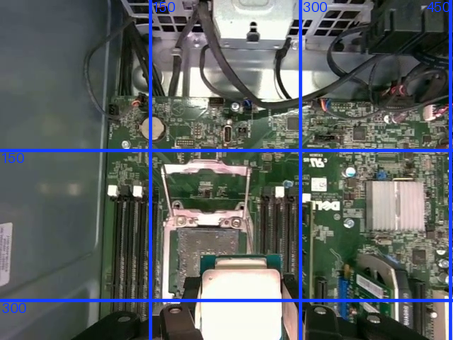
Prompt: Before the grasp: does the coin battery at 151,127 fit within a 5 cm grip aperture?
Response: Yes.

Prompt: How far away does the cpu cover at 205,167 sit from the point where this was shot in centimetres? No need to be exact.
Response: About 24 cm.

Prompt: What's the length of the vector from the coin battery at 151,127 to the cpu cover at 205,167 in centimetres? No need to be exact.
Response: About 6 cm.

